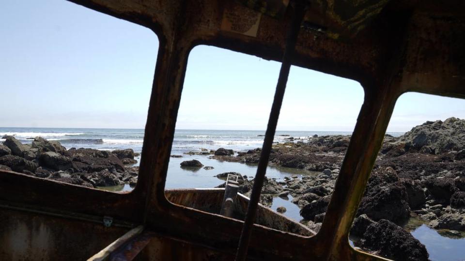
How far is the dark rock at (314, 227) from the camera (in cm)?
681.2
